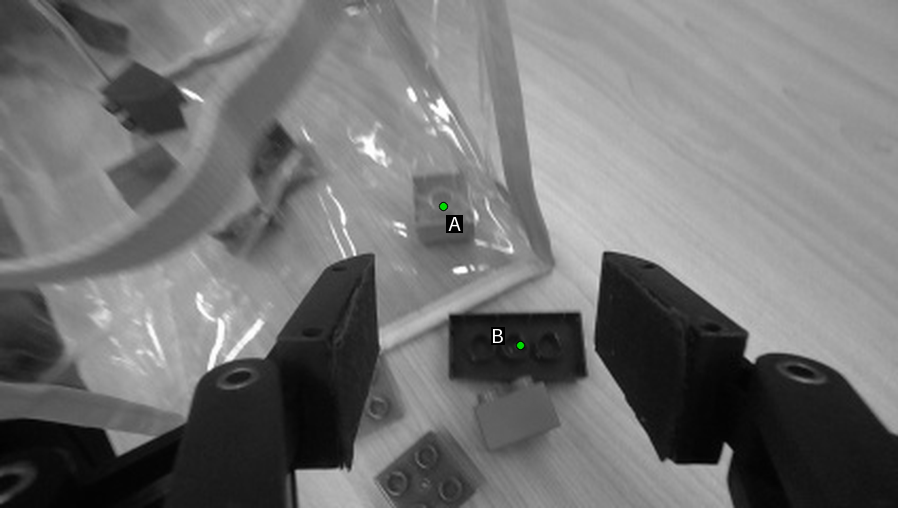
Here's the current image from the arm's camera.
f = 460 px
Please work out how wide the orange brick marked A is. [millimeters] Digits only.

33

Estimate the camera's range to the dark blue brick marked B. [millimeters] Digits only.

220

